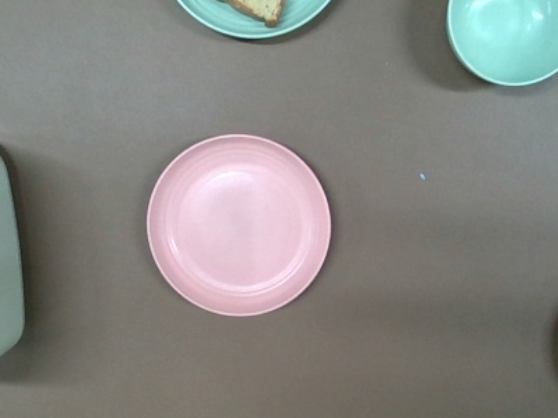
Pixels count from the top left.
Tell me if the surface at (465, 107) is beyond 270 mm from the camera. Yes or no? Yes.
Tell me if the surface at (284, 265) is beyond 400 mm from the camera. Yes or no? Yes.
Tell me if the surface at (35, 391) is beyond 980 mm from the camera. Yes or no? No.
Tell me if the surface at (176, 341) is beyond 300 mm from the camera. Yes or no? Yes.
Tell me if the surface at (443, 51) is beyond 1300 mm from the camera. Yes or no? No.
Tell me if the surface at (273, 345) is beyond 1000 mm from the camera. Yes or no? No.
